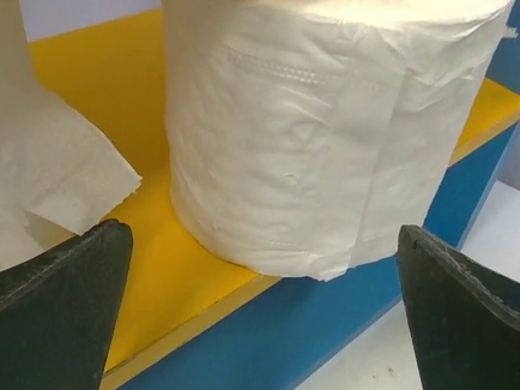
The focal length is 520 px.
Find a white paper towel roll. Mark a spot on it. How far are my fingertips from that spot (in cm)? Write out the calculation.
Where the fingertips would meet: at (260, 233), depth ≈ 14.9 cm
White paper towel roll: at (336, 17), depth ≈ 11.8 cm
Ahead = object depth − fingertip depth = 11.8 − 14.9 = -3.1 cm
Right of the fingertips ≈ 1.8 cm
Down from the fingertips ≈ -5.3 cm
Straight-line distance = √(ahead² + right² + down²) = √((-3.1)² + 1.8² + (-5.3)²) = 6.4 cm
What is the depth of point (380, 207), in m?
0.164
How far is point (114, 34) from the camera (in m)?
0.293
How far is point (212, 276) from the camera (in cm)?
18.2
